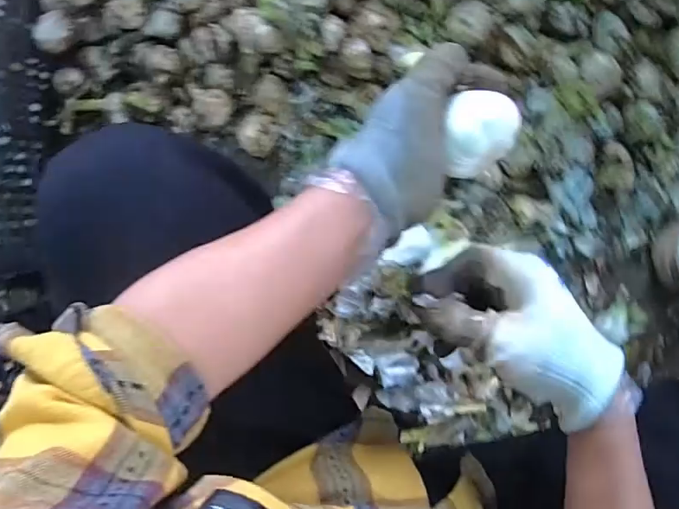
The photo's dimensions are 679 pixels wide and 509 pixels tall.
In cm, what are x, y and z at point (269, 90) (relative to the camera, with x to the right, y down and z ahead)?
(-7.9, -20.7, 64.7)

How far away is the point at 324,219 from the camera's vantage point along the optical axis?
0.29 m

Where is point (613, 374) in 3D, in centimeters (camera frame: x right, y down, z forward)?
(16.8, 6.2, 28.3)

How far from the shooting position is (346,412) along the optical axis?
1.272ft

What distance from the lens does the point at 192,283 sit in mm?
264

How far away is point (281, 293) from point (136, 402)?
0.10m

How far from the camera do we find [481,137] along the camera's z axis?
0.982 feet

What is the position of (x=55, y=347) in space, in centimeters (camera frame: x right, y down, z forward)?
(-13.4, 4.3, 22.5)

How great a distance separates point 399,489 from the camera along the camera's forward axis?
0.35 metres

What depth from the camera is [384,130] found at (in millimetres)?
300

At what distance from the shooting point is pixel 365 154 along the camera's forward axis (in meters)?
0.30

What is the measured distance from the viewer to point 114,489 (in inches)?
7.54

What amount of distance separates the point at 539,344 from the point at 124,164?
259 mm

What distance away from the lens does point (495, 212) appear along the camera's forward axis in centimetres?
64.9
